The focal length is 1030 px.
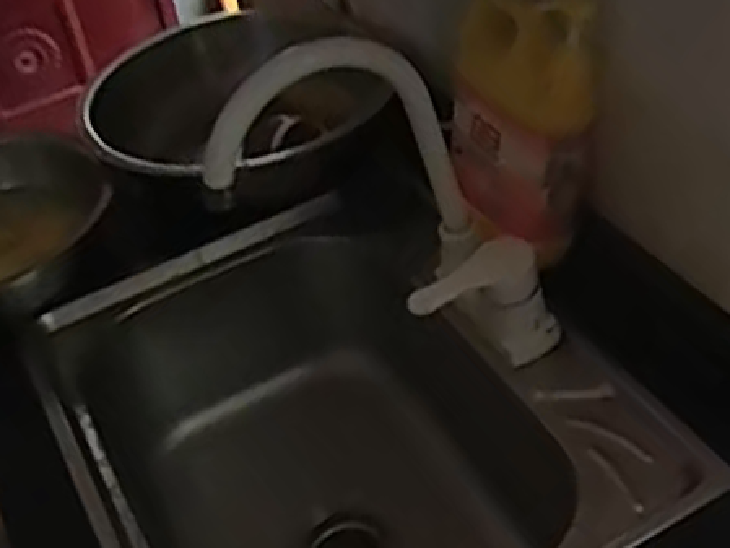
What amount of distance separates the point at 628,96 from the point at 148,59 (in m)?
0.548

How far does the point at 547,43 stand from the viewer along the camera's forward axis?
2.660 feet

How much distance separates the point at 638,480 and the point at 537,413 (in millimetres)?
103

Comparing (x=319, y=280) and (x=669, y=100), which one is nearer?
(x=669, y=100)

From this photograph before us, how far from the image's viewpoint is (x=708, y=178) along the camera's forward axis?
755mm

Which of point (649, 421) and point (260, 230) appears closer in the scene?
point (649, 421)

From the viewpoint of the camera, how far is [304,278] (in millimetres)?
1062

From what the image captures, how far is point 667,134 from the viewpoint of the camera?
2.527ft

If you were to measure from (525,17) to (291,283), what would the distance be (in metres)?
0.374

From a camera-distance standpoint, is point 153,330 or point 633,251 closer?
point 633,251

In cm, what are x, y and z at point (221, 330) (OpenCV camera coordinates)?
(-14.5, 5.8, 105.8)

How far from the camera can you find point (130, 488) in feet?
3.554

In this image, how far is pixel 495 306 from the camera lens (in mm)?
798

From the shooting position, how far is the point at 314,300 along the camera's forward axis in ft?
3.520

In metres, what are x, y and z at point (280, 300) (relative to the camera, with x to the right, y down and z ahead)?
(-0.086, 0.027, 1.062)

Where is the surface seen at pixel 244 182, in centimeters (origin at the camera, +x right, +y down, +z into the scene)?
(-11.0, -8.4, 96.2)

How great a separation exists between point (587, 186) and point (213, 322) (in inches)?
16.27

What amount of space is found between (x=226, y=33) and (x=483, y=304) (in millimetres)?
534

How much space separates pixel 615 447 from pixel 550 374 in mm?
87

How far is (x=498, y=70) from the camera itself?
0.856 m

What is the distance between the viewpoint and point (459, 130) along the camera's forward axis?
0.908 meters
